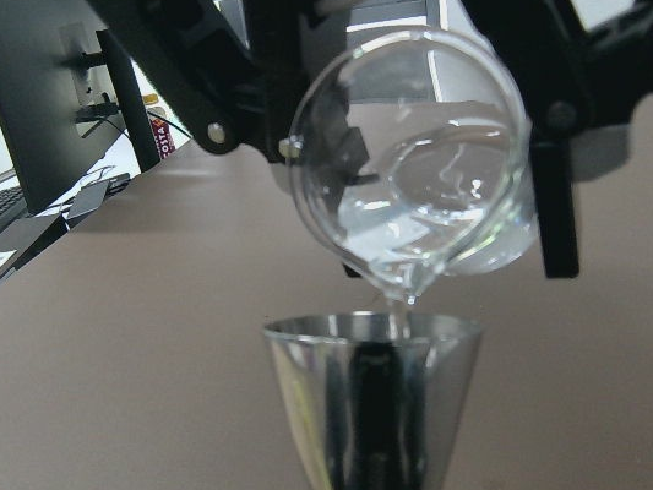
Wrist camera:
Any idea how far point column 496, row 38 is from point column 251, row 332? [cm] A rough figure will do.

about 42cm

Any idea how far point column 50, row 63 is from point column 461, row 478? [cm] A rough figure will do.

about 81cm

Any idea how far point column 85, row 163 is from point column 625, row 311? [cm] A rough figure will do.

about 80cm

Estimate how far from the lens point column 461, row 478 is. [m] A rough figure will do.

about 0.33m

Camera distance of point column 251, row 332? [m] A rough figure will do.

about 0.50m

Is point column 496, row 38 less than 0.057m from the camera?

nope

